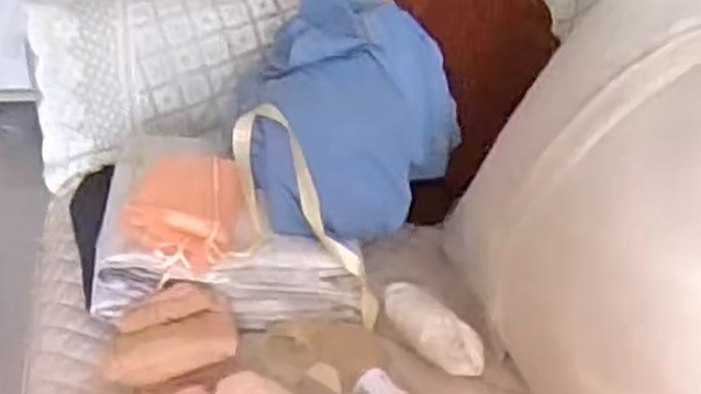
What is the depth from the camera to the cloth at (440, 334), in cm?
80.6
